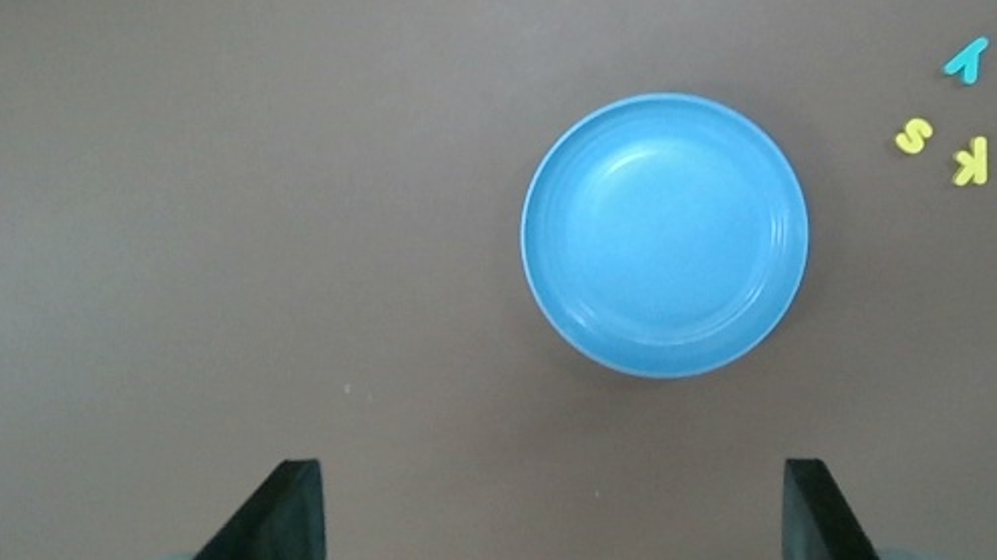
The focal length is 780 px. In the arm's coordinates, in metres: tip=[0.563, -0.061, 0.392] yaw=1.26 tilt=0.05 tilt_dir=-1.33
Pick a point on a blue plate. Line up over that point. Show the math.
Blue plate: pixel (663, 214)
Going straight down, the gripper lands at: (614, 206)
Gap right in the image ≈ 0.034 m
Gap up in the image ≈ -0.006 m
Image right, in the arm's axes = (cos(yaw), sin(yaw)) = (cos(1.26), sin(1.26)) = (0.306, 0.952)
Image up, in the arm's axes = (-sin(yaw), cos(yaw)) = (-0.952, 0.306)
Move = gap right * image right + gap up * image up = 0.034 * (0.306, 0.952) + (-0.006) * (-0.952, 0.306) = (0.016, 0.031) m
Goal = tip + move = (0.563, -0.061) + (0.016, 0.031) = (0.579, -0.030) m
Length of the move = sqrt(0.016^2 + 0.031^2) = 0.035 m
Already lined up (within 0.02 m)? 0.035 >= 0.02, so no
